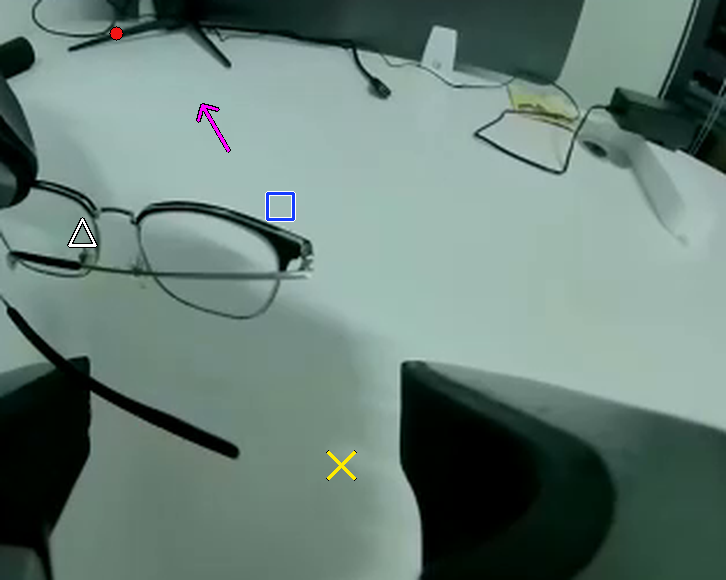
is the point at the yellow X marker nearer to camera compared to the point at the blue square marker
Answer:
Yes
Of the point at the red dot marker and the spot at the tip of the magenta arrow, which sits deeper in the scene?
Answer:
Comparing how far the point at the red dot marker and the spot at the tip of the magenta arrow are from the camera, the farther is the point at the red dot marker.
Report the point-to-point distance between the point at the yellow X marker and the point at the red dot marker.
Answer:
The vector from the point at the yellow X marker to the point at the red dot marker has a length of 27.0 in.
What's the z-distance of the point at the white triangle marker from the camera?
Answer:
Seen from the camera, the point at the white triangle marker lies at a depth of 7.0 in.
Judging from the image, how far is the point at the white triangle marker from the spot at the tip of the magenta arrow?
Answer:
A string stretched from the point at the white triangle marker to the spot at the tip of the magenta arrow would measure 7.8 in.
